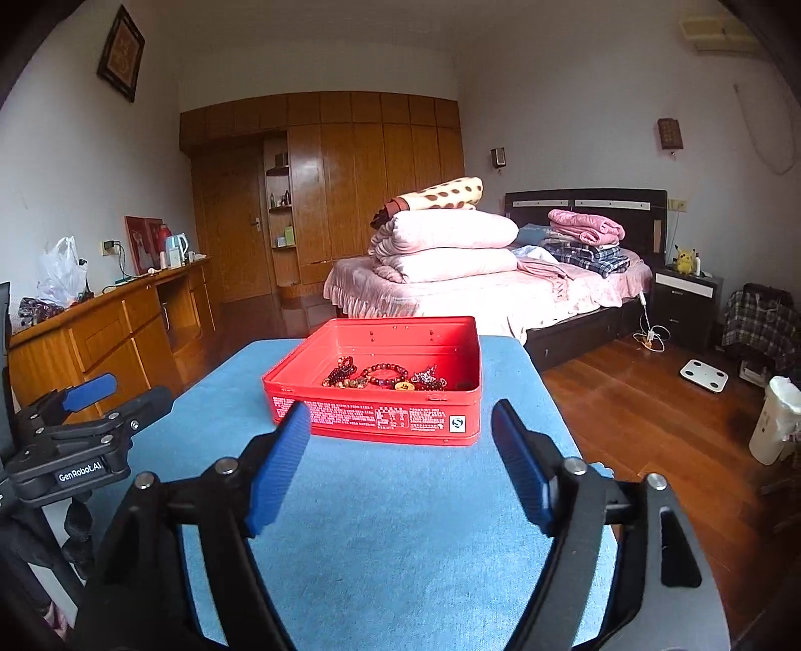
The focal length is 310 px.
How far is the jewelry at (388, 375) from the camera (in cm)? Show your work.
True size ≈ 7.4 cm
Endpoints: (361, 375), (408, 375)
Size in the image = 408 - 361 = 47 px
Depth = focal length · true size / size in the image = 310 · 7.4 / 47 = 48.8 cm
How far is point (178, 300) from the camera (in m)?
1.654
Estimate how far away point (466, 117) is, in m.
3.418
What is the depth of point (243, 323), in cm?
282.7
